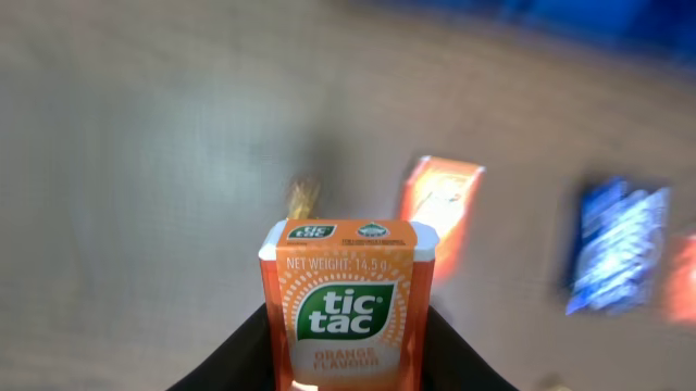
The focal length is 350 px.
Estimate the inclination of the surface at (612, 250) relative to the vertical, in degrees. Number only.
88

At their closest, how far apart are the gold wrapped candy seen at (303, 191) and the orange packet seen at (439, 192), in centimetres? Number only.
4.6

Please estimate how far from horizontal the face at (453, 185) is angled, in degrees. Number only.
0

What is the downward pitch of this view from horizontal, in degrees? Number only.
81

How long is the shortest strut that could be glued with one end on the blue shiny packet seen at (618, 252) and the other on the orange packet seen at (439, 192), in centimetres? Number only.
6.5

